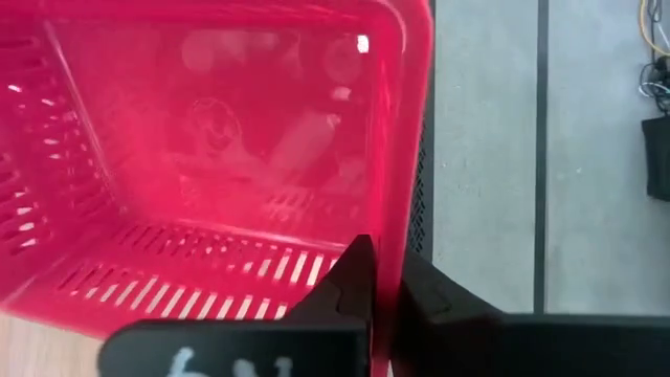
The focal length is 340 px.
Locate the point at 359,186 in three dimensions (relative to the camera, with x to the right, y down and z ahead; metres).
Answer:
(0.012, -0.001, 0.171)

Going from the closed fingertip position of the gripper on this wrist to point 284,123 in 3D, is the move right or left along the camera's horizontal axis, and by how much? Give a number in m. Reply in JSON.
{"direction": "left", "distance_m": 0.036}

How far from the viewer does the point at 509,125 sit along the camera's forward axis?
4.407 ft

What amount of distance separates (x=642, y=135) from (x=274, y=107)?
193.5cm

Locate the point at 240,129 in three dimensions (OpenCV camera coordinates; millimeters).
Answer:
(-49, -31, 173)

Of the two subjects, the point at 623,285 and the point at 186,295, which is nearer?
the point at 186,295

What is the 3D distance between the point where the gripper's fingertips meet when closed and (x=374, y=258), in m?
0.024

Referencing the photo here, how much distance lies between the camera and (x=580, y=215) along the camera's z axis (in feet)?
4.694

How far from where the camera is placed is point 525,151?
1.368 metres

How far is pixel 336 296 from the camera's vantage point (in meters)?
0.065

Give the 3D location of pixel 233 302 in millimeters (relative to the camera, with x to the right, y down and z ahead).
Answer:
(-50, 55, 165)

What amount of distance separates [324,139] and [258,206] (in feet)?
0.181

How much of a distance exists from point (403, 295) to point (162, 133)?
165 millimetres

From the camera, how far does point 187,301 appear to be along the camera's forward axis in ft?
0.546

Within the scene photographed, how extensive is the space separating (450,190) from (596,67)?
0.885 m

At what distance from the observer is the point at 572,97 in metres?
1.419

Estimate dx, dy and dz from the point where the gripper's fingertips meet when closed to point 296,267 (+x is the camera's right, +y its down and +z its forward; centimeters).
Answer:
(-3.2, 2.3, 7.2)

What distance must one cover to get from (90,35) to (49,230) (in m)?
0.103

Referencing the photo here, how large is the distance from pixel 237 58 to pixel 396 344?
0.461 ft

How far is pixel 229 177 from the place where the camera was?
186 millimetres

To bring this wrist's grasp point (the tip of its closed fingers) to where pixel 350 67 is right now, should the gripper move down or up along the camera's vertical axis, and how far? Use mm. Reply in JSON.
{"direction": "up", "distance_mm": 72}

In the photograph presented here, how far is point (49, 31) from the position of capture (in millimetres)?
171

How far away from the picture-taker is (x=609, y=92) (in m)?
1.439

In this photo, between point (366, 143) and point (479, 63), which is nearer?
point (366, 143)

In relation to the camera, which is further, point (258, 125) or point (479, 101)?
point (479, 101)
